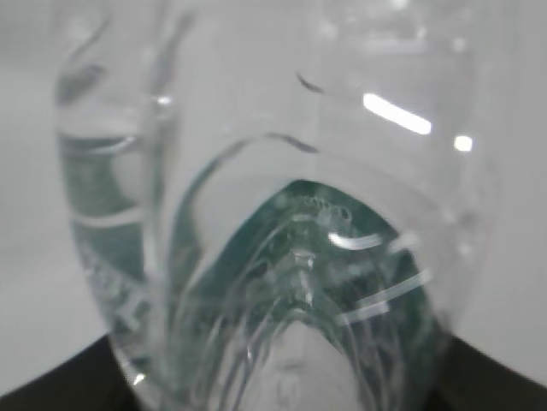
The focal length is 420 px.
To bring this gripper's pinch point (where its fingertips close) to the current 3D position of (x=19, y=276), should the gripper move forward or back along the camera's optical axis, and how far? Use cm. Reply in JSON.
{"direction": "forward", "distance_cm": 9.5}

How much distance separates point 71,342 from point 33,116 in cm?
14.2

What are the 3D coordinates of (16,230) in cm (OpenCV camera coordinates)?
(-12.8, 2.0, 21.0)

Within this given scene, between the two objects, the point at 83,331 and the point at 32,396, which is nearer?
the point at 32,396

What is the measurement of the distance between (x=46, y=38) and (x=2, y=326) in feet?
0.473

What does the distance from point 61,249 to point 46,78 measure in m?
0.095

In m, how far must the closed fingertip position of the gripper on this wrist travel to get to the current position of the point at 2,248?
0.154

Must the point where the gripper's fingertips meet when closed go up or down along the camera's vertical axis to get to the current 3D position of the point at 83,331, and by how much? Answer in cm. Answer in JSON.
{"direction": "down", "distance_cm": 6.5}

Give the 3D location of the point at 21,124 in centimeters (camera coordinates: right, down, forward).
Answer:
(-12.1, -3.1, 20.1)

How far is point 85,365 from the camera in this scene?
7.2 cm

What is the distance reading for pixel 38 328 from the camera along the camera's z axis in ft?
0.772

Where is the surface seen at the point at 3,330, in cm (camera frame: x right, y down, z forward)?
(-13.7, 7.0, 21.2)

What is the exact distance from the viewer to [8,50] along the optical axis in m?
0.188

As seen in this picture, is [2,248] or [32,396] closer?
[32,396]

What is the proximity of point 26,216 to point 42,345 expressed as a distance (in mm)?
79

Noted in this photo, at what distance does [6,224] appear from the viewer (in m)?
0.204

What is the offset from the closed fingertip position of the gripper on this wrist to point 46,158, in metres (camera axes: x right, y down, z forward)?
(-0.117, -0.042, 0.097)

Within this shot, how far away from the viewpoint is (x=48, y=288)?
23.7 centimetres

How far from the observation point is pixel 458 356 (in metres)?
0.073

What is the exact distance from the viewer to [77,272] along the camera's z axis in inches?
10.13

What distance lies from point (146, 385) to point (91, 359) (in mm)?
11

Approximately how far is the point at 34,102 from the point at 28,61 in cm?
1.9

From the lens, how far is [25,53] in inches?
7.73

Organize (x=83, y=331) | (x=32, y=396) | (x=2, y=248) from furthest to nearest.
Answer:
1. (x=83, y=331)
2. (x=2, y=248)
3. (x=32, y=396)

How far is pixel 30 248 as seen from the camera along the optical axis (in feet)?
0.721

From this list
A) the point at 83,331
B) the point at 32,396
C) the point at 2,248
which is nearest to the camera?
the point at 32,396

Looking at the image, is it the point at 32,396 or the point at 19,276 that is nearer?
the point at 32,396
